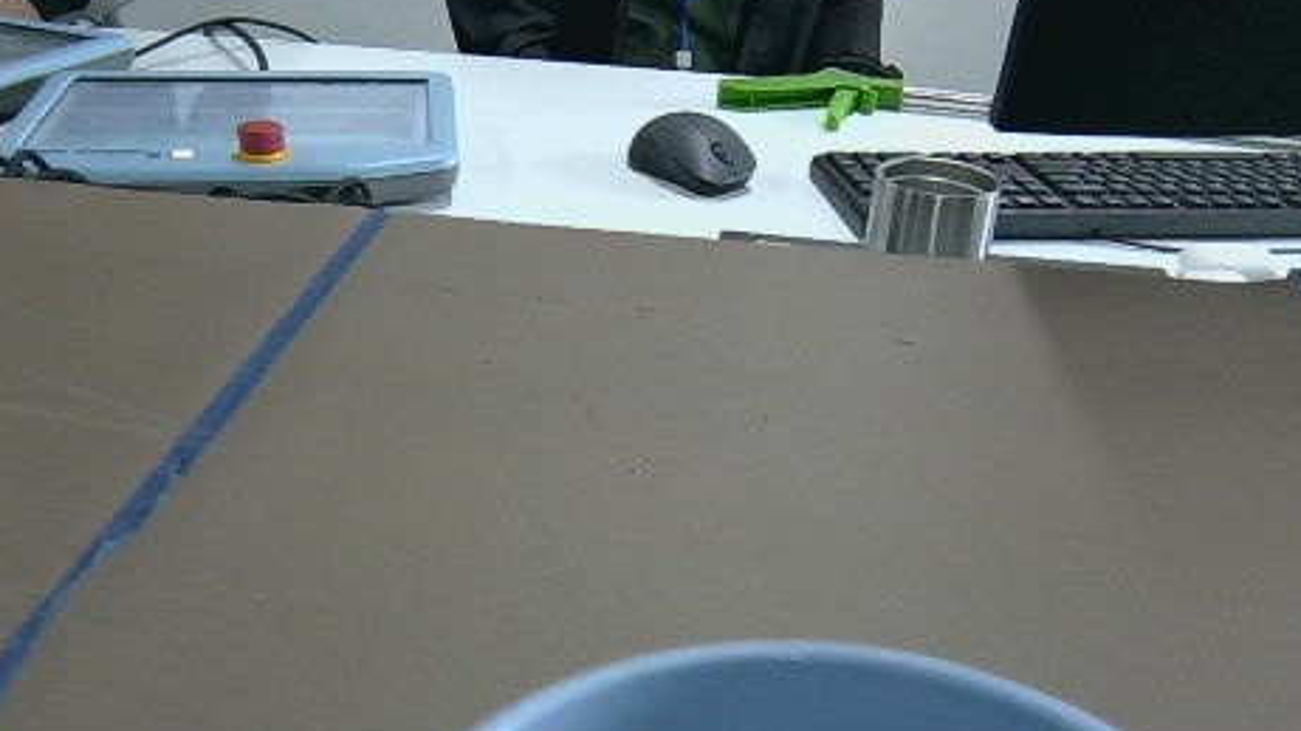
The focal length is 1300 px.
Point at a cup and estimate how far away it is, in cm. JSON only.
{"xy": [932, 207], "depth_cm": 58.4}
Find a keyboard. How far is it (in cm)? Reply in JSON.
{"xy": [1141, 196], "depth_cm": 91.5}
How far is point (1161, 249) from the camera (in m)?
0.877
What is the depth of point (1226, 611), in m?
0.355
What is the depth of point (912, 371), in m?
0.471
